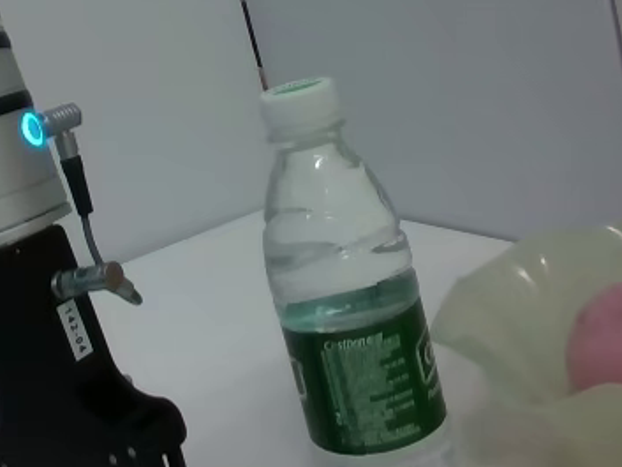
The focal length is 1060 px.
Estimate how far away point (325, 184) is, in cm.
42.5
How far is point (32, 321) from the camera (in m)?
0.364
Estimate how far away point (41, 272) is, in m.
0.363
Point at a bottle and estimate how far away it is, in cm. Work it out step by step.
Location: (337, 249)
Endpoints: (278, 312), (417, 279)
Span in pixels = sqrt((417 - 278)^2 + (312 - 279)^2) = 143 px
Actual span ≈ 5.8 cm
Distance from the camera = focal length * actual span / span in pixels = 1060 * 5.8 / 143 = 43.0 cm
